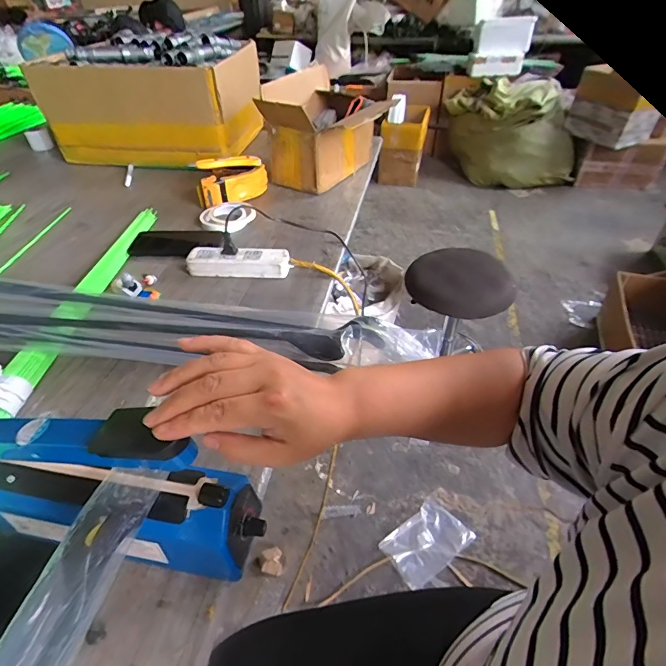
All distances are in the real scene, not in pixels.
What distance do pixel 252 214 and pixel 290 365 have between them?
22.13 inches

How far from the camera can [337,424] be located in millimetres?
302

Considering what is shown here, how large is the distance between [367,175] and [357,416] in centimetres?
78.9

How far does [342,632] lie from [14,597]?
13.39 inches

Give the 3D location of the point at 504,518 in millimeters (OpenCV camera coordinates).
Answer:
(459, 497, 1090)

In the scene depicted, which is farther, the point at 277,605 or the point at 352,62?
the point at 352,62

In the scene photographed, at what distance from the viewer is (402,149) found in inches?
72.35

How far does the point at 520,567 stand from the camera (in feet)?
3.327

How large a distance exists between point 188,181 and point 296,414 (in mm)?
819

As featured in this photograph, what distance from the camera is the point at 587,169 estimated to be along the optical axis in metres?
1.676

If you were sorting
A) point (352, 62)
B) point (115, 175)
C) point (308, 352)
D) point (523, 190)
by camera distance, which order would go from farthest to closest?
point (352, 62) > point (523, 190) > point (115, 175) > point (308, 352)

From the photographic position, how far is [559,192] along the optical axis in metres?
1.765

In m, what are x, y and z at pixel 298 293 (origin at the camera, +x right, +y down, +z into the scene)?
(-0.056, -0.063, 0.659)

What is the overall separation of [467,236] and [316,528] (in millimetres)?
1327

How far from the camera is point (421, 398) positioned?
0.331 m

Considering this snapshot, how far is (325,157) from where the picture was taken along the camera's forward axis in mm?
836

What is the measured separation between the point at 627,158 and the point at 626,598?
78.62 inches

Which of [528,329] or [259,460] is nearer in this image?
[259,460]

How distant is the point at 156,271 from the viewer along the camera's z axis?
707 mm

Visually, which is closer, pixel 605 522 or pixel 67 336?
pixel 605 522

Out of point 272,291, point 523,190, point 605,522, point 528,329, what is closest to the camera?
point 605,522

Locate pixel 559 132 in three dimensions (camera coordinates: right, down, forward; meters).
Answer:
(0.844, -0.746, 1.517)

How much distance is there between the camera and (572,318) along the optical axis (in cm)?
147.8
